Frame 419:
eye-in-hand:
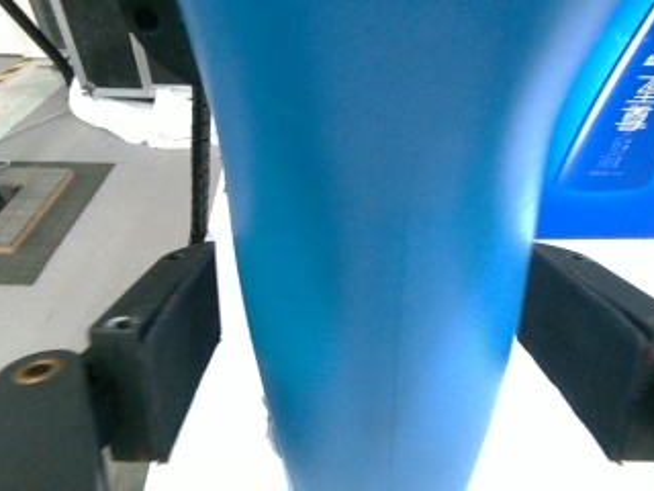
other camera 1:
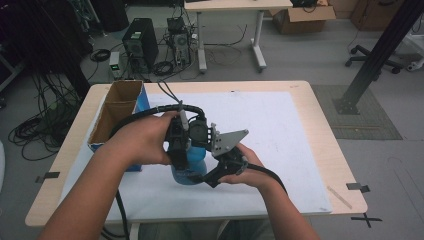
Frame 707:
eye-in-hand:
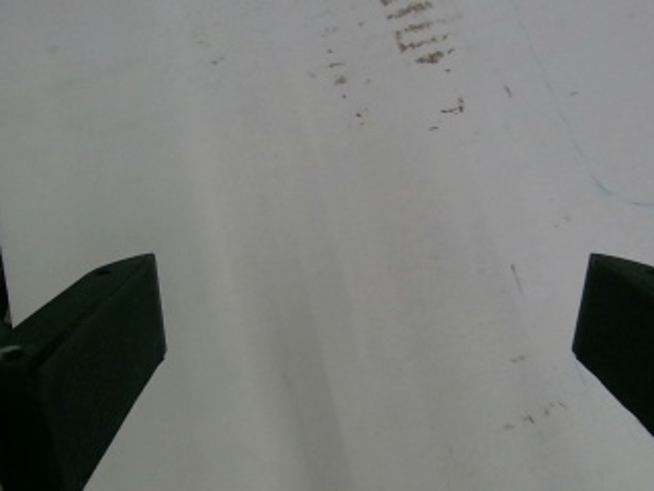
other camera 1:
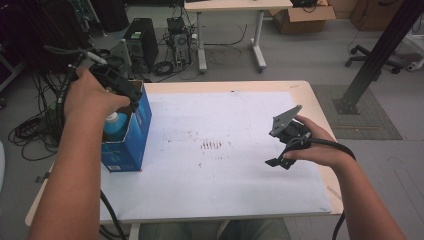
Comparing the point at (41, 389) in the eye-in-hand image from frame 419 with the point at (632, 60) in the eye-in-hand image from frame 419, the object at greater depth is the point at (632, 60) in the eye-in-hand image from frame 419.
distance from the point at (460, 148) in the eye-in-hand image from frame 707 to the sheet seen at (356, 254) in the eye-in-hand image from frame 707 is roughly 8.3 centimeters
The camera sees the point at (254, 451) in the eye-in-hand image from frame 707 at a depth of 19.6 centimeters.
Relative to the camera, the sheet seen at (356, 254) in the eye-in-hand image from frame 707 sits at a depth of 22.1 centimeters.
